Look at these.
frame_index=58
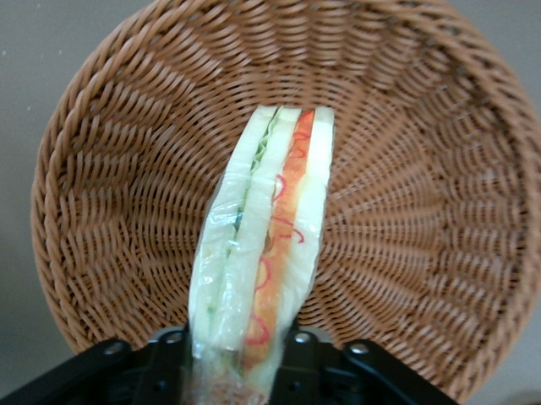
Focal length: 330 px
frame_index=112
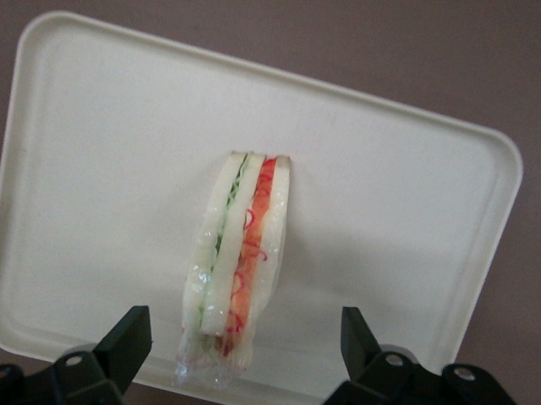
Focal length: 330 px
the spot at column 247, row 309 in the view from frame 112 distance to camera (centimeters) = 19
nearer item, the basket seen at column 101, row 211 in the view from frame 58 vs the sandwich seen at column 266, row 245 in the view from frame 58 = sandwich
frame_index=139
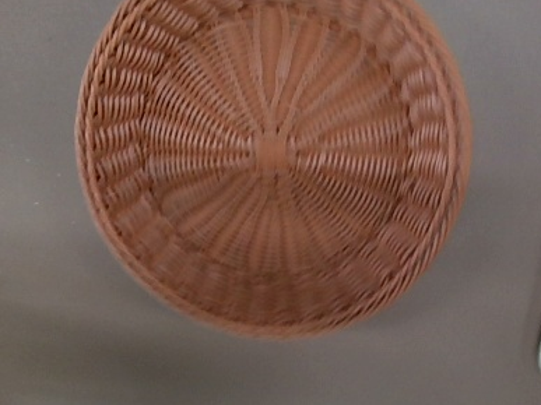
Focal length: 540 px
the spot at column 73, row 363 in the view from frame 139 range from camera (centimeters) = 53
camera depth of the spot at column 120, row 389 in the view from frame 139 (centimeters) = 53
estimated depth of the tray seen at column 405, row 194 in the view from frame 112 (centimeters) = 25
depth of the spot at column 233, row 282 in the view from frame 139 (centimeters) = 47
